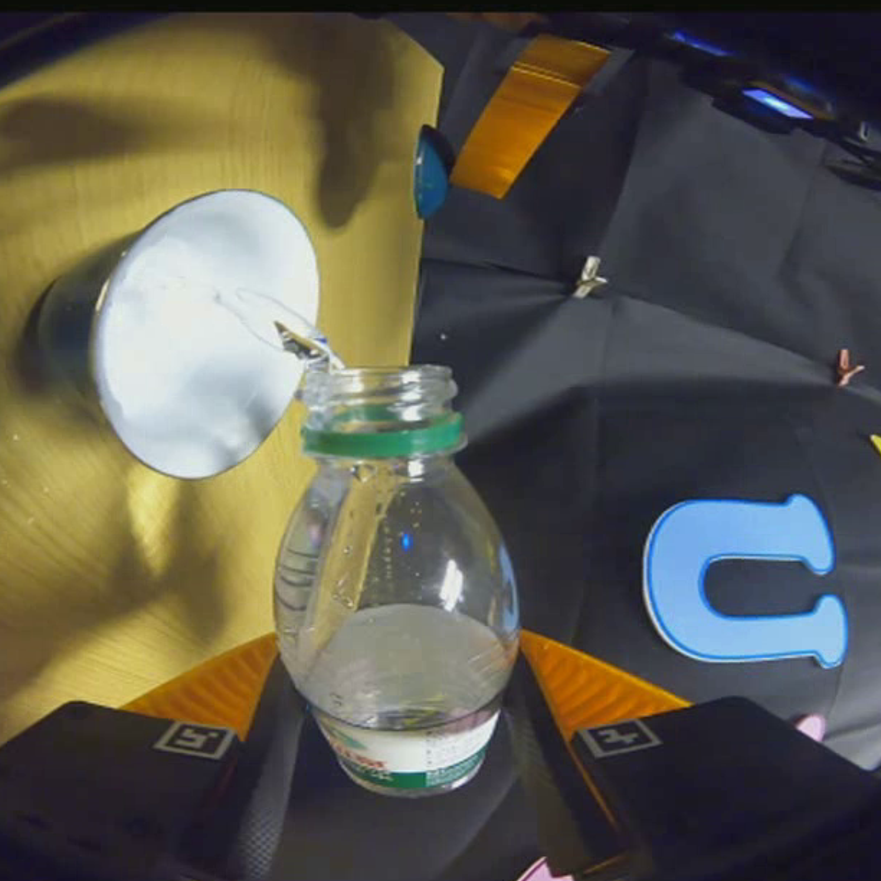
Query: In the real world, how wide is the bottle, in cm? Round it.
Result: 5 centimeters
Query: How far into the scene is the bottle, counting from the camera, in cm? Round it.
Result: 9 centimeters
